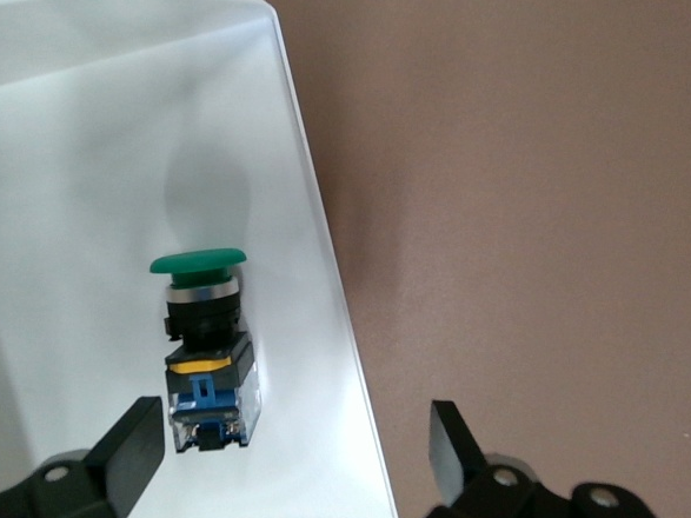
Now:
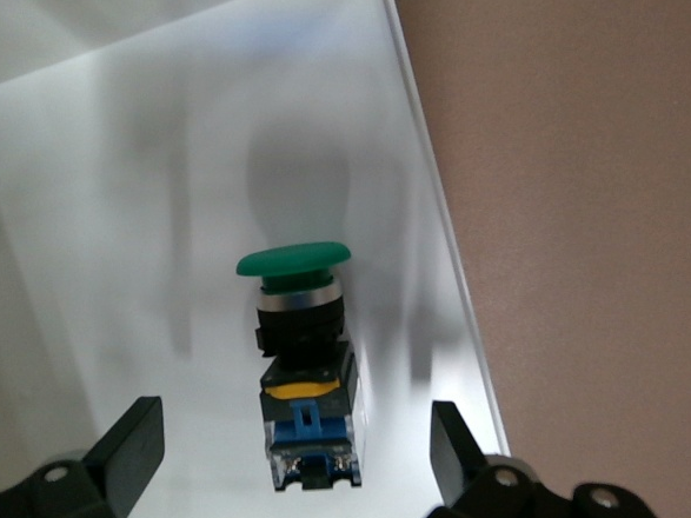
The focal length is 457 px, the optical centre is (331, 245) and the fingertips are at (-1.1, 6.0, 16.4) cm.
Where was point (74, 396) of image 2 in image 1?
[0, 380]
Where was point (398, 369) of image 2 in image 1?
[289, 354]
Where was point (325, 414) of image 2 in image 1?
[218, 387]
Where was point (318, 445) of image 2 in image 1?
[212, 412]
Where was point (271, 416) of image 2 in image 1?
[174, 389]
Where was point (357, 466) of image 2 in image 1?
[244, 430]
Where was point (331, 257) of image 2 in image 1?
[229, 259]
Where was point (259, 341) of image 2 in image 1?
[167, 328]
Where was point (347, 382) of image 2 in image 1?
[238, 361]
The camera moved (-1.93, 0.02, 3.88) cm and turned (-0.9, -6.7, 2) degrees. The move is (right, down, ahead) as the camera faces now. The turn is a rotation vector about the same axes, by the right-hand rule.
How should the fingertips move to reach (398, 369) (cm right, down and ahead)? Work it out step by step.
In image 1: (289, 354)
Lens distortion: small
Corrected for the turn = (289, 354) rotated by (0.9, 6.7, -2) degrees = (346, 347)
Shift in x = 346 − 398 = -52 px
Pixels from centre = 346 − 331 = 15 px
Depth = (focal length × move right − pixels from centre × move ahead) / shift = (457 × (-1.93) − 15 × 3.88) / (-52) = (-882.01 − 58.2) / (-52) = -940.21 / (-52) = 18.1 cm
Right of the camera = (x − centre x) × depth / focal length = (398 − 331) × 18.1 / 457 = 2.7 cm
Down from the camera = (y − centre y) × depth / focal length = (369 − 245) × 18.1 / 457 = 4.9 cm
Offset = (right, down, depth) − fingertips = (2.7, 4.9, 18.1) − (-1.1, 6.0, 16.4) = (3.8, -1.1, 1.7) cm
Between the fingers? no
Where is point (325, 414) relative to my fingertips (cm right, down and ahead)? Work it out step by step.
In image 1: (218, 387)
Lens distortion: small
Corrected for the turn = (218, 387) rotated by (0.9, 6.7, -2) degrees = (278, 379)
Shift in x = 278 − 325 = -47 px
Pixels from centre = 278 − 331 = -53 px
Depth = (focal length × move right − pixels from centre × move ahead) / shift = (457 × (-1.93) − (-53) × 3.88) / (-47) = (-882.01 − (-205.64)) / (-47) = -676.37 / (-47) = 14.4 cm
Right of the camera = (x − centre x) × depth / focal length = (325 − 331) × 14.4 / 457 = -0.2 cm
Down from the camera = (y − centre y) × depth / focal length = (414 − 245) × 14.4 / 457 = 5.3 cm
Offset = (right, down, depth) − fingertips = (-0.2, 5.3, 14.4) − (-1.1, 6.0, 16.4) = (0.9, -0.7, -2.0) cm
Between the fingers? yes
